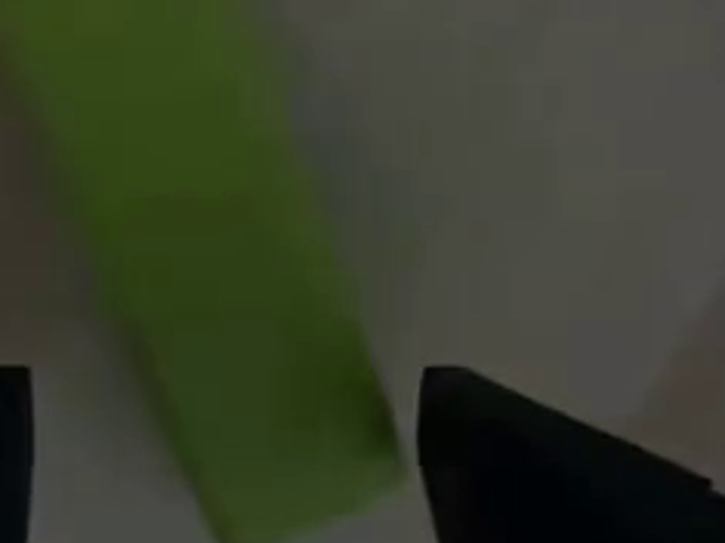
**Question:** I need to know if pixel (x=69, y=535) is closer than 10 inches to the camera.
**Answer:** yep

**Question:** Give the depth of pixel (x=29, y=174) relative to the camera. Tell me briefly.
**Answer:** The distance from the camera to pixel (x=29, y=174) is 4.3 inches.

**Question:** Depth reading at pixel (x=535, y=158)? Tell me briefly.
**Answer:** The photo places pixel (x=535, y=158) at a depth of 5.1 inches.

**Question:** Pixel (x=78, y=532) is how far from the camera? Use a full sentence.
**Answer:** From the viewpoint of this photo, pixel (x=78, y=532) is 4.8 inches away.

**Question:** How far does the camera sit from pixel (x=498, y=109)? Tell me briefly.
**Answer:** Looking through the camera, pixel (x=498, y=109) is about 4.9 inches away.

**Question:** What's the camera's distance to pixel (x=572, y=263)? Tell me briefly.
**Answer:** Looking through the camera, pixel (x=572, y=263) is about 5.3 inches away.

